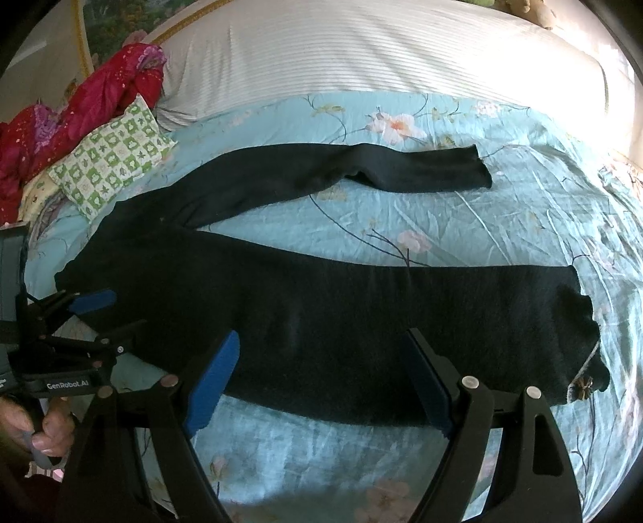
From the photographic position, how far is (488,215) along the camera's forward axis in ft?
0.635

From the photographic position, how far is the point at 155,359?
15.1 centimetres

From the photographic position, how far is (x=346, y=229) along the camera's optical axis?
22.3 centimetres

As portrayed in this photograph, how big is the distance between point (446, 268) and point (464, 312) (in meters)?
0.037

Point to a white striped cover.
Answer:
(362, 52)

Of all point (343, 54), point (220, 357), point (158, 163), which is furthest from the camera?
point (158, 163)

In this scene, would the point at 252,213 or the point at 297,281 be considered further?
the point at 252,213

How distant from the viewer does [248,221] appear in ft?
0.843

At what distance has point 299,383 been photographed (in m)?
0.130

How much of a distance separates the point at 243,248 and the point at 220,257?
0.073 ft

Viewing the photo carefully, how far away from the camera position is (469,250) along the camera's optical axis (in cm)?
17.4

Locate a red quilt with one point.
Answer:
(72, 113)

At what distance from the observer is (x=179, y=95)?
1.768 feet

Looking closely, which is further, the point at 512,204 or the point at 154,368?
the point at 512,204

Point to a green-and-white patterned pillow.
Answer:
(113, 157)

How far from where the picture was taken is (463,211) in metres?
0.207

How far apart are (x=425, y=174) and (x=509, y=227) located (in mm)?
111

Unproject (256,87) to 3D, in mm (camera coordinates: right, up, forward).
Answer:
(-165, 472, 512)

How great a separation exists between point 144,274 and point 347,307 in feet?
0.641

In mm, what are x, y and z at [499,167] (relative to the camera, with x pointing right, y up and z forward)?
(247, 135, 253)
